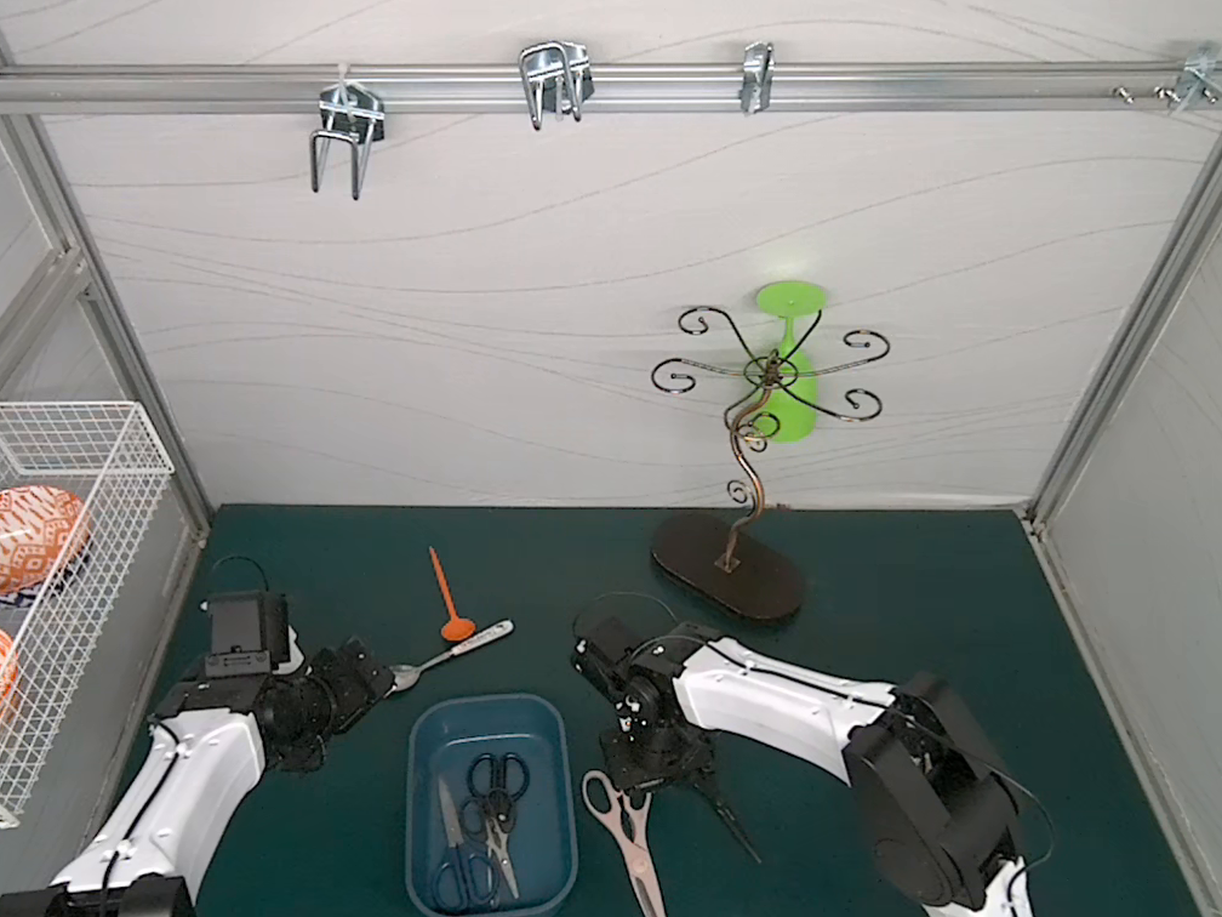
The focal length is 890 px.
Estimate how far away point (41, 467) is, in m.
0.820
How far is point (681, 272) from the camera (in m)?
0.999
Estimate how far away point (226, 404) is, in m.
1.123
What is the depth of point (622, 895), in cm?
89.6
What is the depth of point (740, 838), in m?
0.932
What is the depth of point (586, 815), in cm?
94.6
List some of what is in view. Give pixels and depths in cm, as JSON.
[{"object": "orange plastic spoon", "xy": [460, 627], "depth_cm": 110.0}, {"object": "black metal tree stand", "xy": [729, 565], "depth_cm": 115.0}]
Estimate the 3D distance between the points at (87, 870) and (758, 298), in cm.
83.8
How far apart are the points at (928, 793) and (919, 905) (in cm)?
8.2
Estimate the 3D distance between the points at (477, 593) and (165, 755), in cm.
59.8
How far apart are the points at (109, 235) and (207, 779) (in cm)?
69.7
